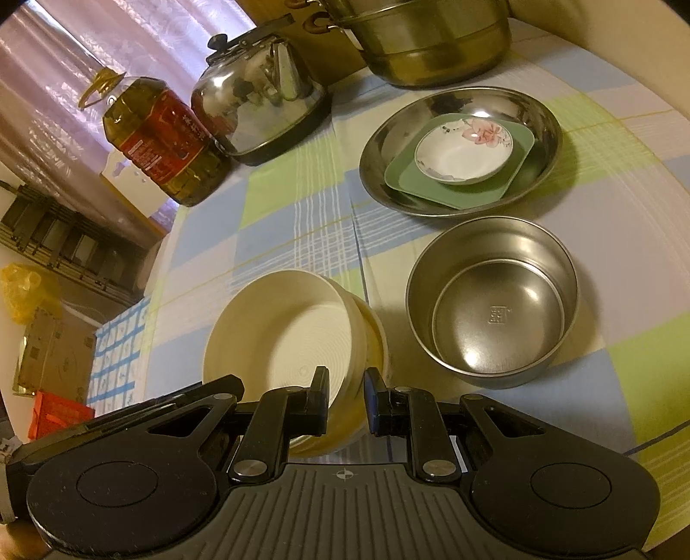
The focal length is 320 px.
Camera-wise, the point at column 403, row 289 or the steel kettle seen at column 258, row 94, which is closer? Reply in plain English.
Going with the point at column 403, row 289.
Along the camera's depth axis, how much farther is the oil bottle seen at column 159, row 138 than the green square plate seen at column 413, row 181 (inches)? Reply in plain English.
By about 5.5 inches.
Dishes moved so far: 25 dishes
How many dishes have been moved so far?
So far, 25 dishes have been moved.
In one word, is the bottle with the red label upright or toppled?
Upright
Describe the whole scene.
A black gripper reaches over a table covered with a checked cloth in blue, green and white, where a cream bowl is tilted between its jaws. Nearby are a deep metal bowl and a wide metal dish containing a green tray and a small floral dish. A kettle, a large metal pot and a bottle with a red label stand toward the back, near a pale purple curtain.
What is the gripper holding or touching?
A cream-coloured bowl
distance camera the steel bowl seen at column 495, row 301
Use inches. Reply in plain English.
8.8 inches, roughly.
